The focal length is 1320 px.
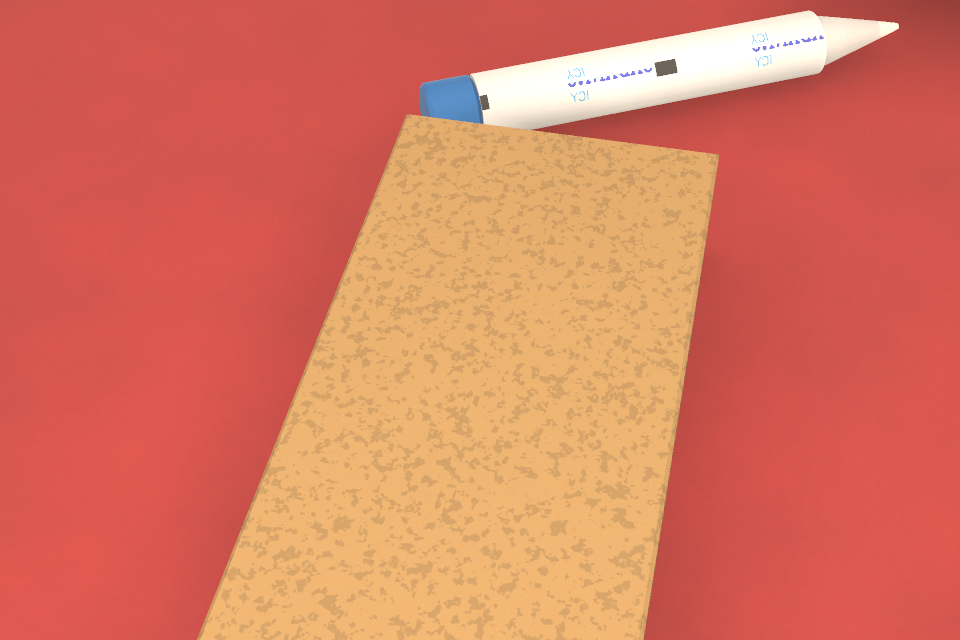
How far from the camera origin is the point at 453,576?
0.750 ft

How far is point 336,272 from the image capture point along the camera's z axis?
0.32 meters

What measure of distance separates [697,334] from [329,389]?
9.3cm

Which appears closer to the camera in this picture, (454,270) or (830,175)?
(454,270)

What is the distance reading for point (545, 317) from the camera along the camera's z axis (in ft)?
0.88

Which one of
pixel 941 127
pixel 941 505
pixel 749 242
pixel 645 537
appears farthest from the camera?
pixel 941 127

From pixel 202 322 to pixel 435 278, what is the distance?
66 millimetres

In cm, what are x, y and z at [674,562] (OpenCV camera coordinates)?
(3.9, 4.8, 26.5)

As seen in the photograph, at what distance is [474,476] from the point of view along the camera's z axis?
0.24 m

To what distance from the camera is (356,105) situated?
1.183 feet

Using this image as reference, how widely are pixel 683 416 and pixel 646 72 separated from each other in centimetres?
10.2

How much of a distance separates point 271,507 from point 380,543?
22 millimetres

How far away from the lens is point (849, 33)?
35.7 centimetres

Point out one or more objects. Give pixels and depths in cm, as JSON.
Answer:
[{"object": "marker", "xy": [649, 72], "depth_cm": 34.5}]

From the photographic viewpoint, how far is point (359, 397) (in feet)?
0.84

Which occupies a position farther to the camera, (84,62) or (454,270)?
(84,62)

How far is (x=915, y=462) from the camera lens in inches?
10.99

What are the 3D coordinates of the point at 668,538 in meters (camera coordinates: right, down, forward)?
(0.038, 0.044, 0.268)
